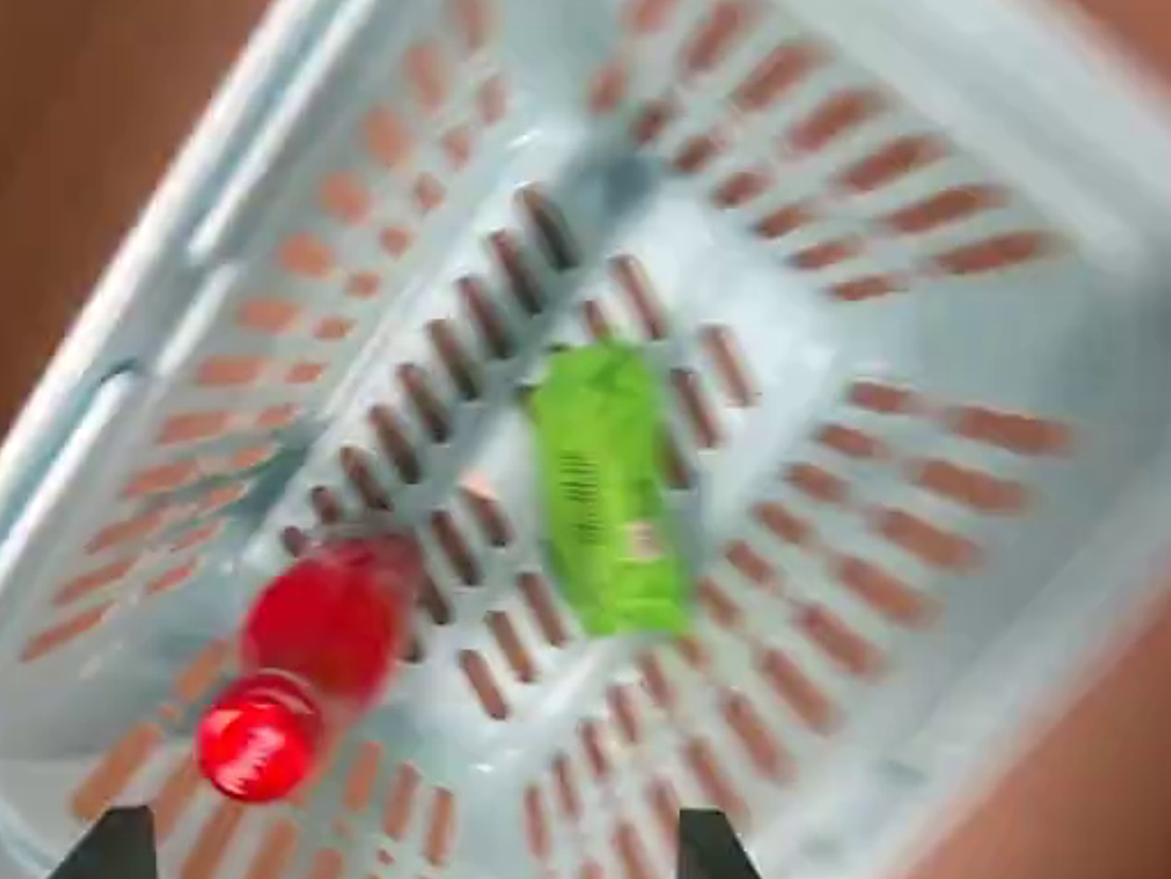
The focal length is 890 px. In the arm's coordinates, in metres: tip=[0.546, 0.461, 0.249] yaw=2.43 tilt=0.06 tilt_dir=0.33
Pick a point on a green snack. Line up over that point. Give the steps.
Green snack: at (598, 409)
Spot straight below the gripper: (469, 542)
Offset right in the picture ≈ 0.048 m
Offset up in the picture ≈ 0.060 m
Picture right, in the arm's axes = (cos(yaw), sin(yaw)) = (cos(2.43), sin(2.43)) = (-0.757, 0.653)
Picture up, in the arm's axes = (-sin(yaw), cos(yaw)) = (-0.653, -0.757)
Move = offset right × picture right + offset up × picture up = 0.048 × (-0.757, 0.653) + 0.060 × (-0.653, -0.757) = (-0.076, -0.014) m
Target = tip + move = (0.546, 0.461) + (-0.076, -0.014) = (0.470, 0.447) m
Distance to move = √((-0.076)² + (-0.014)²) = 0.077 m
Already lined up (within 0.02 m)? 0.077 ≥ 0.02, so no
